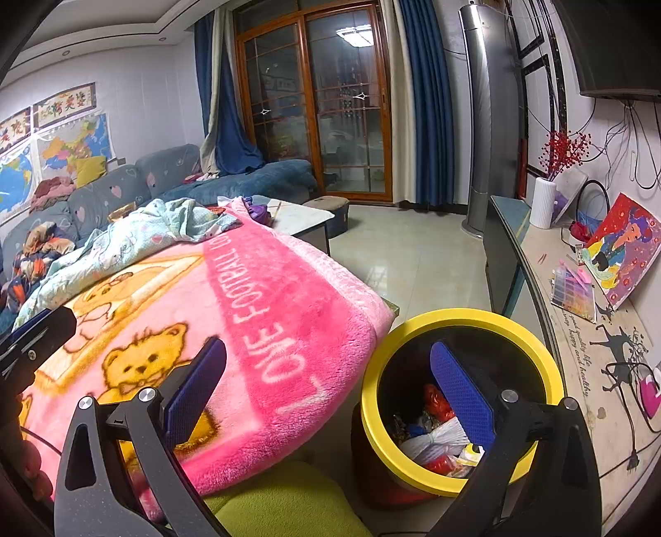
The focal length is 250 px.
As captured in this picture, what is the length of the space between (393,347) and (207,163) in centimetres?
272.8

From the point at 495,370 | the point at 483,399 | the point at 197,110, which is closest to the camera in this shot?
the point at 483,399

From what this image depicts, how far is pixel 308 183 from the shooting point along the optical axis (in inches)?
95.52

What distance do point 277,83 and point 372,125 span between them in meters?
1.18

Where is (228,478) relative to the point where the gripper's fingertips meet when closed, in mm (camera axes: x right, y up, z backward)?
(-87, -140, -20)

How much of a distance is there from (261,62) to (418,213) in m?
2.41

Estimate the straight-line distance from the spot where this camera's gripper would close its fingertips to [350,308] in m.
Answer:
0.19

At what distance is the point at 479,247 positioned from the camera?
152.5cm

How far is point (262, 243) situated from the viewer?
519mm

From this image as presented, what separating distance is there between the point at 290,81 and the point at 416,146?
1560 mm

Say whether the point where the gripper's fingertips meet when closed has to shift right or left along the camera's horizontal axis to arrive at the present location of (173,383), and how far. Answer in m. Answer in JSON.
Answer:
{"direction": "left", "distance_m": 0.057}

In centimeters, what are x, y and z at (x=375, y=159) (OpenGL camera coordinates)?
(47.0, 112.1, -234.2)

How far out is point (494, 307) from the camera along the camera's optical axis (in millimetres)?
922

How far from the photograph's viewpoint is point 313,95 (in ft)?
6.97

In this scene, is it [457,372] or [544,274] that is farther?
[544,274]

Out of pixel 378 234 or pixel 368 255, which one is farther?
pixel 378 234

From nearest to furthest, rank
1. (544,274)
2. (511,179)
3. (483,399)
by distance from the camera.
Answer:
(483,399)
(544,274)
(511,179)

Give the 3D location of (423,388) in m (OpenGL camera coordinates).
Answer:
(0.171, -0.210, -0.399)

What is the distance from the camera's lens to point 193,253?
0.52 metres

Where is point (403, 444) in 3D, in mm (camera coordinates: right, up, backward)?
(120, -276, -322)

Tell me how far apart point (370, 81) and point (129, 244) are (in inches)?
95.95

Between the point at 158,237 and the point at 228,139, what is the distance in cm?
233.5

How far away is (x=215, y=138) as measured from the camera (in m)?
2.25

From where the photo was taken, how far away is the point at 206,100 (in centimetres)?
213.5

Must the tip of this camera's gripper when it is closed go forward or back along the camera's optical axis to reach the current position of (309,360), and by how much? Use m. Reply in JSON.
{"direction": "forward", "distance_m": 0.125}

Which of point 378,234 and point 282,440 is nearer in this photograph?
point 282,440

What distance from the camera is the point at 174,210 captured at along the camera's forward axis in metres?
0.60
